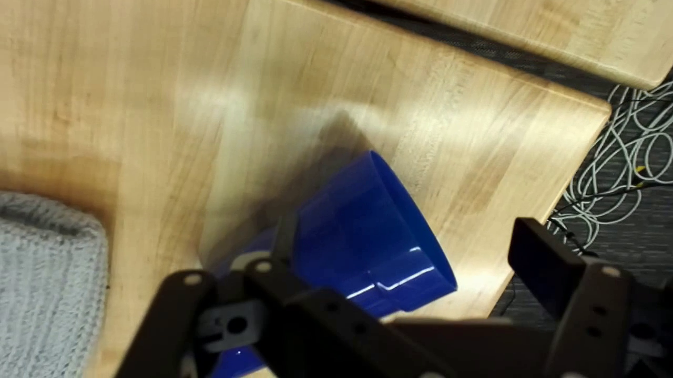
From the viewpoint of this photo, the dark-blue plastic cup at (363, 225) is 17.6 cm away.
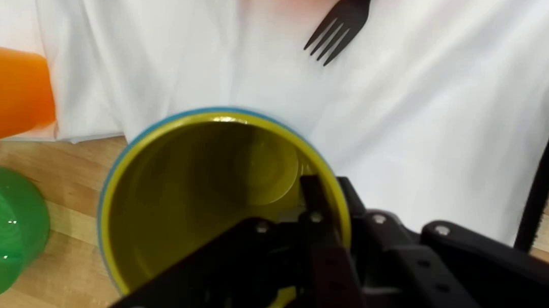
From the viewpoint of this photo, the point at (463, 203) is 28.8 cm away.
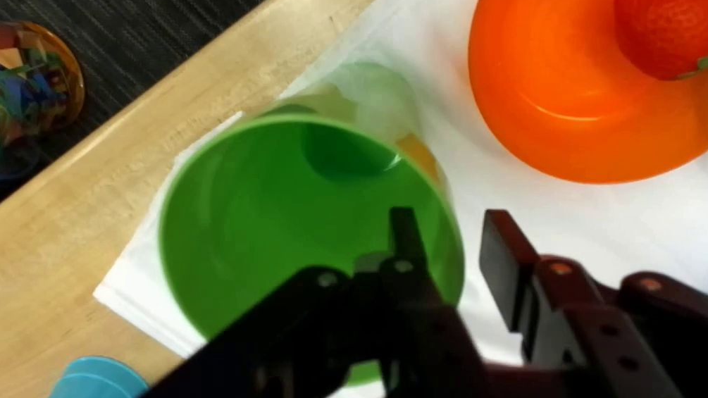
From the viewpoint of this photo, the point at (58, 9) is 120.2 cm away.
